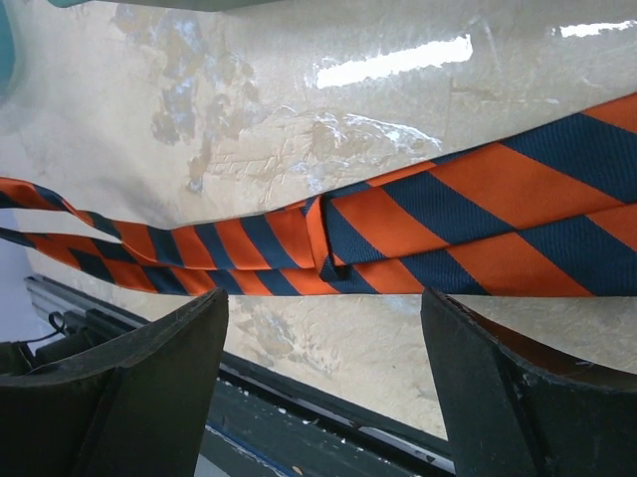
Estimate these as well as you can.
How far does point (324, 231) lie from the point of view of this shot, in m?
approximately 0.199 m
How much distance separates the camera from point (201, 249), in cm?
approximately 27.9 cm
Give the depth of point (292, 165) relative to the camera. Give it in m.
approximately 0.222 m
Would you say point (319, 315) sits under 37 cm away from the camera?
yep
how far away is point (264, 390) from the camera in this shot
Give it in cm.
approximately 31.0 cm
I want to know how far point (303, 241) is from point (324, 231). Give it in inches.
approximately 0.8 in
